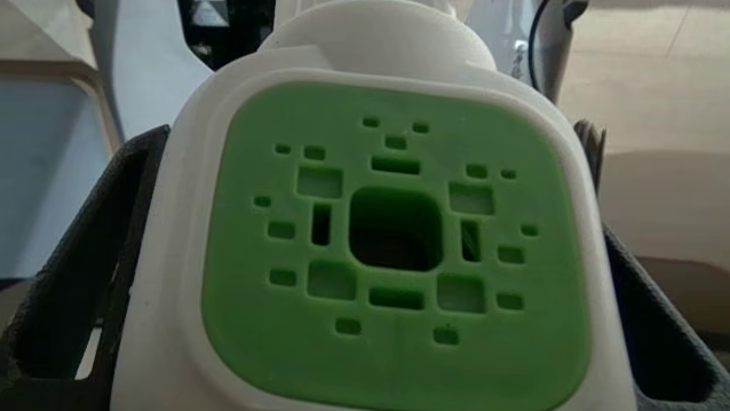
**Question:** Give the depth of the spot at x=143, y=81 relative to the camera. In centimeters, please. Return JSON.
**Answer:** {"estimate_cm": 98.1}

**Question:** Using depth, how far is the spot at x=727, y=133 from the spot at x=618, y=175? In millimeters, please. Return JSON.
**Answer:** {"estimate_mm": 151}

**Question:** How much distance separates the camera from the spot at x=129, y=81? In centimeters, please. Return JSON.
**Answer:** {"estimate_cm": 98.3}

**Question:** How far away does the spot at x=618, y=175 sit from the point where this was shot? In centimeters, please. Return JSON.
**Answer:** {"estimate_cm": 115.3}

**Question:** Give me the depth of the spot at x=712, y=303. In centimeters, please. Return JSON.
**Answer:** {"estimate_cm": 134.5}

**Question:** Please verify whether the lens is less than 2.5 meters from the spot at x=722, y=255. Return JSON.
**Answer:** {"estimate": true}

